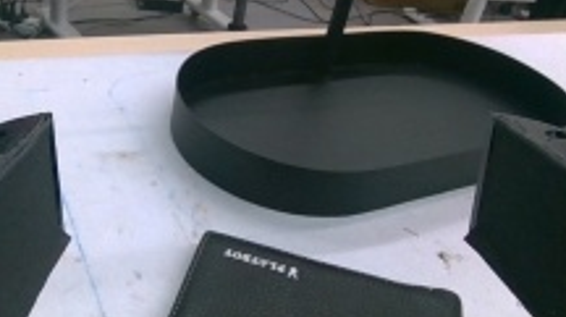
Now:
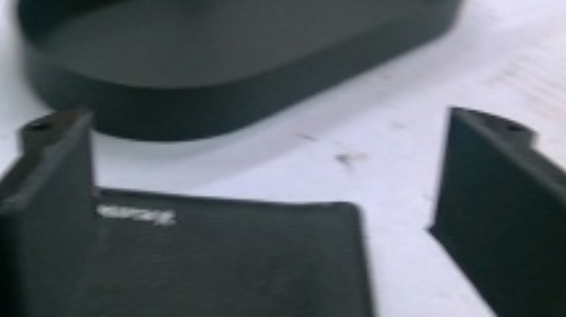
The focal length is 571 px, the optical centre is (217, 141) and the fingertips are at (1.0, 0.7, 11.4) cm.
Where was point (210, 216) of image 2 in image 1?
[330, 278]
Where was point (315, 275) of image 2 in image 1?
out of view
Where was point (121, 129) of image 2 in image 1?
[251, 195]
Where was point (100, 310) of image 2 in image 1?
out of view
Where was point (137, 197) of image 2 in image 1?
[268, 252]
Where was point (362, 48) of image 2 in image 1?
[467, 164]
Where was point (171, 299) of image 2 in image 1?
out of view
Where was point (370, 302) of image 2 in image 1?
out of view
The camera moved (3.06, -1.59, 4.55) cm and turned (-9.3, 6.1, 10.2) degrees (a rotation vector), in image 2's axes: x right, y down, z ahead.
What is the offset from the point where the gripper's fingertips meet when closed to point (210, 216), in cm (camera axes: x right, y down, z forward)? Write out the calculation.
Match in image 1: (330, 278)
Lens distortion: small
Corrected for the turn = (330, 278) rotated by (9.3, -6.1, -10.2) degrees = (280, 166)
Disparity in x = 280 - 210 = 70 px
Pixels from centre = 280 - 217 = 63 px
Depth = (focal length * move right - pixels from centre * move ahead) / disparity = (571 * 3.06 - 63 * 4.55) / 70 = (1747.26 - 286.65) / 70 = 1460.61 / 70 = 20.9 cm
Right of the camera = (x - centre x) * depth / focal length = (210 - 217) * 20.9 / 571 = -0.3 cm
Down from the camera = (y - centre y) * depth / focal length = (216 - 141) * 20.9 / 571 = 2.7 cm
Offset = (right, down, depth) - fingertips = (-0.3, 2.7, 20.9) - (1.0, 0.7, 11.4) = (-1.3, 2.0, 9.5) cm
Is that point where the fingertips would close? no
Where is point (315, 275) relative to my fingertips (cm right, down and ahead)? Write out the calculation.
Match in image 1: out of view, so can't triangulate
Depth by eye: about 18.9 cm
Right of the camera = (x - centre x) * depth / focal length = (315 - 217) * 18.9 / 571 = 3.2 cm
Down from the camera = (y - centre y) * depth / focal length = (275 - 141) * 18.9 / 571 = 4.4 cm
Offset = (right, down, depth) - fingertips = (3.2, 4.4, 18.9) - (1.0, 0.7, 11.4) = (2.2, 3.7, 7.5) cm
Is that point where the fingertips would close? no
